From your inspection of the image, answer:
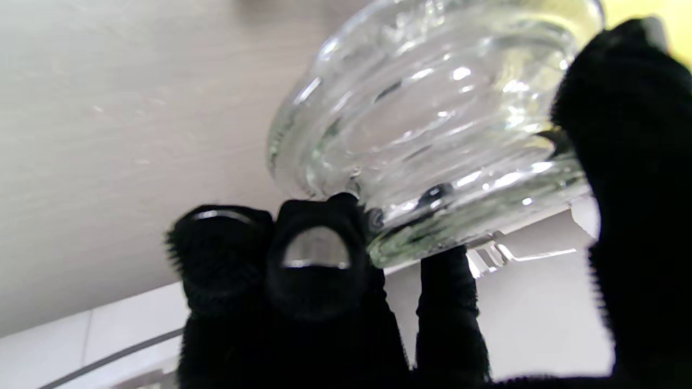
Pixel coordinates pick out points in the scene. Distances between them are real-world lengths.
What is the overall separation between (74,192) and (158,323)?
264 millimetres

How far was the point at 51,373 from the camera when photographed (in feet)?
1.13

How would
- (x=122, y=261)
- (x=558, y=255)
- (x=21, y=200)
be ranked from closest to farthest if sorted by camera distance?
(x=21, y=200), (x=122, y=261), (x=558, y=255)

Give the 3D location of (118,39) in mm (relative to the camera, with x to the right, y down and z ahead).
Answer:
(-104, -68, 130)

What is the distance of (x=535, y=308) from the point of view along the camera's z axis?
416mm

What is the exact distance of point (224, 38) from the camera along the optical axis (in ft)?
0.48

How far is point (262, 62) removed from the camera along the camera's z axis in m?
0.17

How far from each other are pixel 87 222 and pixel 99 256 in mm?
71

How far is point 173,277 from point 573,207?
0.66 metres

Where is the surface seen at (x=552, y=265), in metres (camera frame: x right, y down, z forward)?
(0.311, 0.114, 0.457)

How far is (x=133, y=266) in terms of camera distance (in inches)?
12.81

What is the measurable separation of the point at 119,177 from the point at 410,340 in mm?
364

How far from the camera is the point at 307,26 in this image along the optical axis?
158 mm

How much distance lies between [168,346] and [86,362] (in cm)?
9.3

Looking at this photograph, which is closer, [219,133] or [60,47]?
[60,47]

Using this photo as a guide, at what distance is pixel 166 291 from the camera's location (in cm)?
40.9

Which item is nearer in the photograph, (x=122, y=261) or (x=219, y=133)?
(x=219, y=133)

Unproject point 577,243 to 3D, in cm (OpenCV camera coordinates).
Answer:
(36.8, 8.6, 48.1)

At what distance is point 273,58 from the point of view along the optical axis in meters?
0.17

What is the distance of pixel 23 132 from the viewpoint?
0.15m

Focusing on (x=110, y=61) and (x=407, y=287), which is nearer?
(x=110, y=61)

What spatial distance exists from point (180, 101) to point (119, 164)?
6.8 cm

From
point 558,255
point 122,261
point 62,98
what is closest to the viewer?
point 62,98
